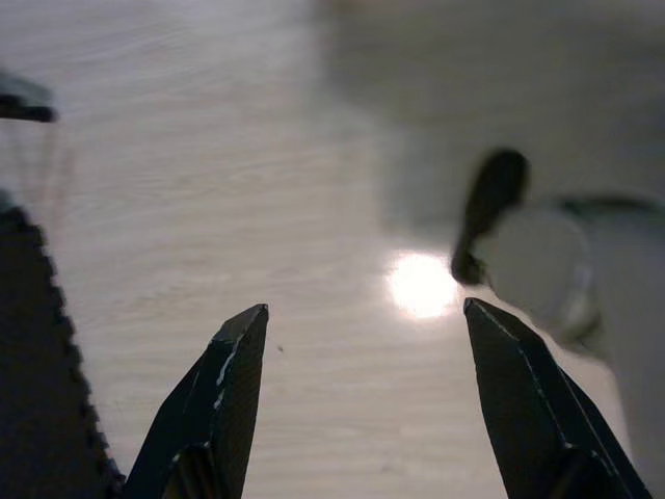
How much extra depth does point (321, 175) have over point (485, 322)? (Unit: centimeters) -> approximately 47.8 cm
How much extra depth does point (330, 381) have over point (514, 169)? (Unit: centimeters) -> approximately 10.3 cm
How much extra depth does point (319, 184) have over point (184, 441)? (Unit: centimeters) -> approximately 51.4 cm
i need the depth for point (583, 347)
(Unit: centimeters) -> approximately 21.9 cm
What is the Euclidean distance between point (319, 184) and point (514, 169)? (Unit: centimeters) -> approximately 25.2 cm
